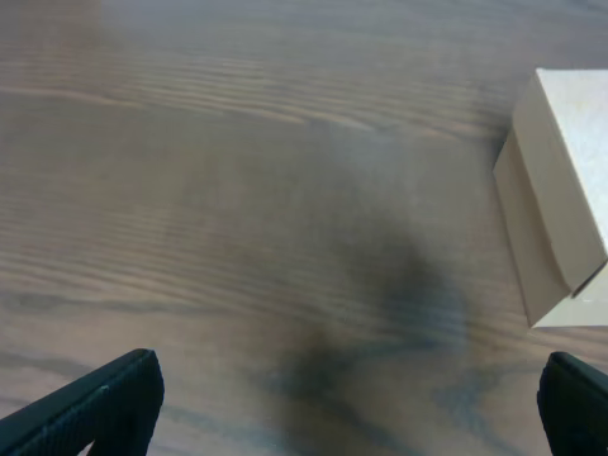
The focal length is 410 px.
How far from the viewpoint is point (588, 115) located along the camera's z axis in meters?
0.213

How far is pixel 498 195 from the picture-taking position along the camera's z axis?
31.1cm

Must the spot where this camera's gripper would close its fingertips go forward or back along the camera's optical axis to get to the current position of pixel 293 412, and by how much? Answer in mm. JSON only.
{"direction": "forward", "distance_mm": 152}

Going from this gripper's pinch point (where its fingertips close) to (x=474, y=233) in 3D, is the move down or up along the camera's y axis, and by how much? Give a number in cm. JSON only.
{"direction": "up", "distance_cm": 3.0}

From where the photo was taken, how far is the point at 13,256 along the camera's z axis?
0.324m

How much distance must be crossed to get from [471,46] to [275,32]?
208mm

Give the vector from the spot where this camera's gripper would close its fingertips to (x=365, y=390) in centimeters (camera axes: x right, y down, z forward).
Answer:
(2.8, 6.5, 15.3)

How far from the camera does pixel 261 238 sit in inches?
12.26

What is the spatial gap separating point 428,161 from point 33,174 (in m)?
0.329

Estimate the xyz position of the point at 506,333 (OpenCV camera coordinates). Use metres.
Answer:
(0.132, 0.069, 0.255)

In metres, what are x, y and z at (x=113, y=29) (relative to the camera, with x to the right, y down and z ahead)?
(-0.206, -0.216, 0.469)

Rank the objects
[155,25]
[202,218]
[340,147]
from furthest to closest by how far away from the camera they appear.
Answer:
[155,25]
[340,147]
[202,218]

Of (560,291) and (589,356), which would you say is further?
(589,356)

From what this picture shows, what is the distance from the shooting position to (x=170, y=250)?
0.314 meters

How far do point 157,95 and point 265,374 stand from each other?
28.5cm

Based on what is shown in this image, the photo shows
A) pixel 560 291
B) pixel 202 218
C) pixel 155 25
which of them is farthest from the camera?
pixel 155 25

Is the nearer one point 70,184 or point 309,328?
point 309,328

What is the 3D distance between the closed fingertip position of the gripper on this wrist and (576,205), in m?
0.168

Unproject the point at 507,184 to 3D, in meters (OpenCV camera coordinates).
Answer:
(0.152, -0.033, 0.292)

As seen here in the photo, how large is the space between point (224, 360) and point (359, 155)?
191 millimetres

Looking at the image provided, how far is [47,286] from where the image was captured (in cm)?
30.8

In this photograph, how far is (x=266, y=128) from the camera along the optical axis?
1.213 feet

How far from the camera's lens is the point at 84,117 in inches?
15.61

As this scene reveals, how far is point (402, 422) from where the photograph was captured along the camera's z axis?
0.236 meters

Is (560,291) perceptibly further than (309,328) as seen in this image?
No

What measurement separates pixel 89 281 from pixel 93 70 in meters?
0.241

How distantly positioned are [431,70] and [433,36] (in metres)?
0.056
